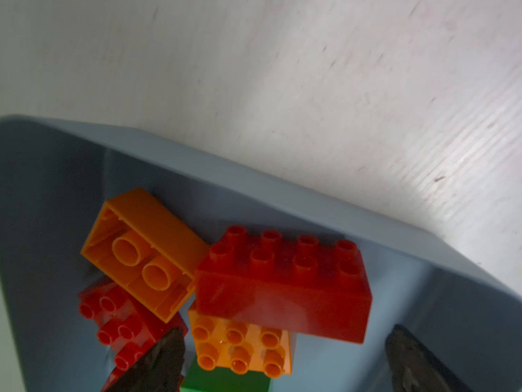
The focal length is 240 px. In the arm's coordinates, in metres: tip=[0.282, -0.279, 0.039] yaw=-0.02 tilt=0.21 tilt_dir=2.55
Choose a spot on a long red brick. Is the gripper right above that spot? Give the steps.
Long red brick: pixel (283, 288)
Spot straight below the gripper: (288, 337)
Gap right in the picture: about -0.001 m
Gap up in the picture: about 0.023 m
Picture right, in the arm's axes = (cos(yaw), sin(yaw)) = (cos(-0.02), sin(-0.02)) = (1.000, -0.020)
Picture up, in the arm's axes = (-sin(yaw), cos(yaw)) = (0.020, 1.000)
Move = gap right * picture right + gap up * picture up = -0.001 * (1.000, -0.020) + 0.023 * (0.020, 1.000) = (-0.001, 0.023) m
New position = tip + move = (0.282, -0.279) + (-0.001, 0.023) = (0.281, -0.256) m
Length of the move = sqrt((-0.001)^2 + 0.023^2) = 0.023 m
Lined up (within 0.02 m)? 0.023 >= 0.02, so no
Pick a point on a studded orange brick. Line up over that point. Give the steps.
Studded orange brick: pixel (242, 347)
Spot straight below the gripper: (288, 337)
Gap right in the picture: about -0.023 m
Gap up in the picture: about -0.017 m
Picture right, in the arm's axes = (cos(yaw), sin(yaw)) = (cos(-0.02), sin(-0.02)) = (1.000, -0.020)
Picture up, in the arm's axes = (-sin(yaw), cos(yaw)) = (0.020, 1.000)
Move = gap right * picture right + gap up * picture up = -0.023 * (1.000, -0.020) + (-0.017) * (0.020, 1.000) = (-0.023, -0.017) m
New position = tip + move = (0.282, -0.279) + (-0.023, -0.017) = (0.259, -0.296) m
Length of the move = sqrt((-0.023)^2 + (-0.017)^2) = 0.029 m
Lined up before the move (within 0.02 m)? 0.029 >= 0.02, so no
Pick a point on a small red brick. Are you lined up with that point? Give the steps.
Small red brick: pixel (116, 322)
Spot straight below the gripper: (288, 337)
Gap right in the picture: about -0.092 m
Gap up in the picture: about -0.017 m (as if seen from straight overhead; perspective puts the point's pixel above the landing spot)
Picture right, in the arm's axes = (cos(yaw), sin(yaw)) = (cos(-0.02), sin(-0.02)) = (1.000, -0.020)
Picture up, in the arm's axes = (-sin(yaw), cos(yaw)) = (0.020, 1.000)
Move = gap right * picture right + gap up * picture up = -0.092 * (1.000, -0.020) + (-0.017) * (0.020, 1.000) = (-0.092, -0.015) m
New position = tip + move = (0.282, -0.279) + (-0.092, -0.015) = (0.190, -0.294) m
Length of the move = sqrt((-0.092)^2 + (-0.015)^2) = 0.093 m
Lined up (within 0.02 m)? 0.093 >= 0.02, so no
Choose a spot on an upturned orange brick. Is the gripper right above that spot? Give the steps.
Upturned orange brick: pixel (143, 250)
Spot straight below the gripper: (288, 337)
Gap right in the picture: about -0.064 m
Gap up in the picture: about 0.028 m
Picture right, in the arm's axes = (cos(yaw), sin(yaw)) = (cos(-0.02), sin(-0.02)) = (1.000, -0.020)
Picture up, in the arm's axes = (-sin(yaw), cos(yaw)) = (0.020, 1.000)
Move = gap right * picture right + gap up * picture up = -0.064 * (1.000, -0.020) + 0.028 * (0.020, 1.000) = (-0.063, 0.029) m
New position = tip + move = (0.282, -0.279) + (-0.063, 0.029) = (0.219, -0.250) m
Length of the move = sqrt((-0.063)^2 + 0.029^2) = 0.069 m
Lined up (within 0.02 m)? 0.069 >= 0.02, so no
